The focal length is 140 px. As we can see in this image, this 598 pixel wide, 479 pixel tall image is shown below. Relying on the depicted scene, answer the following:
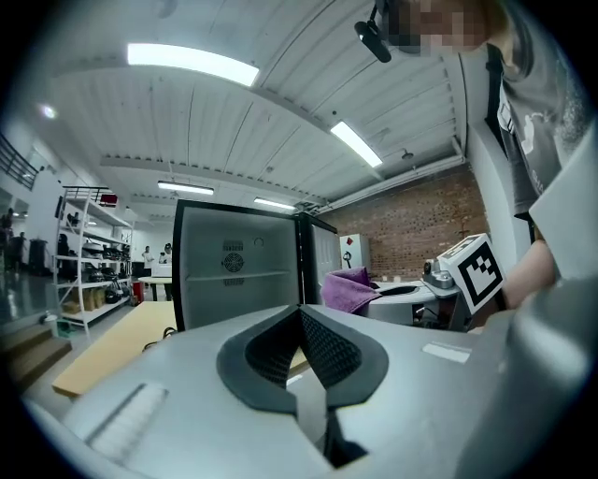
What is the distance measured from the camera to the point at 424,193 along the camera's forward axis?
2.28m

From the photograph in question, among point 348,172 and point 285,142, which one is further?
point 348,172

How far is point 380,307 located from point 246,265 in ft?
1.85

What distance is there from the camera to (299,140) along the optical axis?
6.459ft

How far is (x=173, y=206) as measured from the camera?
314.4cm

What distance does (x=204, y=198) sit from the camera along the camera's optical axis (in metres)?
3.38

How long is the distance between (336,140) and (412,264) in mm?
2791

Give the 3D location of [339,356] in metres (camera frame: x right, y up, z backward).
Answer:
(0.022, -0.065, -0.061)

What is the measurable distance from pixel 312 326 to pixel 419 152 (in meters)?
3.34

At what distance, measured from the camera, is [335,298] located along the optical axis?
187 millimetres

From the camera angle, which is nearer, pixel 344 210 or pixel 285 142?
pixel 285 142

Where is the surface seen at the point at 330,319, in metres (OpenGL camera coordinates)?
(0.020, -0.052, -0.080)

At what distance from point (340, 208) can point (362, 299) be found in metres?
4.01

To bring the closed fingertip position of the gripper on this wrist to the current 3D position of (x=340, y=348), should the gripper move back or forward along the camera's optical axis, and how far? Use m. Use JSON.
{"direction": "back", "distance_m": 0.048}

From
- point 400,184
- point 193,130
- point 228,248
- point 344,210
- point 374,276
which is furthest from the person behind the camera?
point 344,210

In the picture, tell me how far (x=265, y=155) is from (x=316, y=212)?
2573mm

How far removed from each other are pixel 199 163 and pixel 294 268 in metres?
2.90

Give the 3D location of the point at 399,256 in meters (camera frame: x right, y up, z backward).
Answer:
(2.210, -0.434, -2.690)

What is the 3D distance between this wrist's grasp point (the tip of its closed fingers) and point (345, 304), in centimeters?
9.4

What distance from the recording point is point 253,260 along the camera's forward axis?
62.5 cm

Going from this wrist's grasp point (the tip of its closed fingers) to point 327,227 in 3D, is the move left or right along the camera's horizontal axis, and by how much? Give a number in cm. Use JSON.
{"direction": "right", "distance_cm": 14.1}

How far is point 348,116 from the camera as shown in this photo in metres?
1.48

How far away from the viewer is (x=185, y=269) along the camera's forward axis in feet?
1.08

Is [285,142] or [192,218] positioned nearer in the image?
[192,218]

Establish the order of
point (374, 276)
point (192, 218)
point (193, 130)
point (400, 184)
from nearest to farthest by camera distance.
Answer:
point (192, 218) < point (193, 130) < point (400, 184) < point (374, 276)

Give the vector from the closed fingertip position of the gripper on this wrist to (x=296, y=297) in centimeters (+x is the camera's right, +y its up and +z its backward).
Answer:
(-1.5, -17.2, -39.3)

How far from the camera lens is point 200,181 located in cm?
253.5
